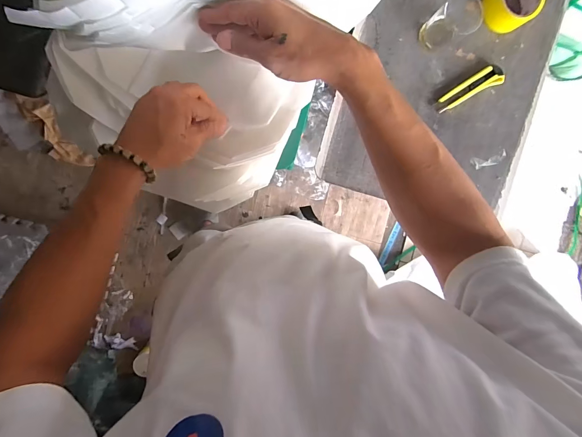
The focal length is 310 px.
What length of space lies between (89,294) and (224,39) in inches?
12.04

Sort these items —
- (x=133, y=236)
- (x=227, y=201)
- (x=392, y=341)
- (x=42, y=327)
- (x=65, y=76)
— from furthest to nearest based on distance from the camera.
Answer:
(x=133, y=236), (x=227, y=201), (x=65, y=76), (x=42, y=327), (x=392, y=341)

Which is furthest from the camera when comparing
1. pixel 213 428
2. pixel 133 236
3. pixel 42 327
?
pixel 133 236

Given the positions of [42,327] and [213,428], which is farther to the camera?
[42,327]

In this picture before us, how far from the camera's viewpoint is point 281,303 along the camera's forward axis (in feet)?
0.97

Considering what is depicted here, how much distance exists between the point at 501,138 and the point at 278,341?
61.2 centimetres

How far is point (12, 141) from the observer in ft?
3.82

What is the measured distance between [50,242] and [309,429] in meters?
0.30

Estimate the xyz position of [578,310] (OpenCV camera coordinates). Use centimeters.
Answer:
(136.8, 43.5, 150.4)

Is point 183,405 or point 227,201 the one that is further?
point 227,201

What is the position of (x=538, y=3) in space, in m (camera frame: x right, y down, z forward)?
(0.455, -0.396, 0.568)

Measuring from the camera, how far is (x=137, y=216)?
4.179ft

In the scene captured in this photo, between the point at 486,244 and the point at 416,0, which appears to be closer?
the point at 486,244

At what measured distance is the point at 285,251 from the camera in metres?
0.38

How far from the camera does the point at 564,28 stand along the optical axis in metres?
1.20

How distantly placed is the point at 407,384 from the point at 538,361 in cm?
10.3

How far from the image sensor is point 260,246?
385 millimetres

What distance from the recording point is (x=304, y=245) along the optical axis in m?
0.39

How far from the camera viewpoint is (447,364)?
222 mm

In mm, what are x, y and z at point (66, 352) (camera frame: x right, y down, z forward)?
(-232, 138, 313)

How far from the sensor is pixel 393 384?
0.665 ft

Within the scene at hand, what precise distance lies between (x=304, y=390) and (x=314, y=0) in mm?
461

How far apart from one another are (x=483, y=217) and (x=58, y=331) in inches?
17.01
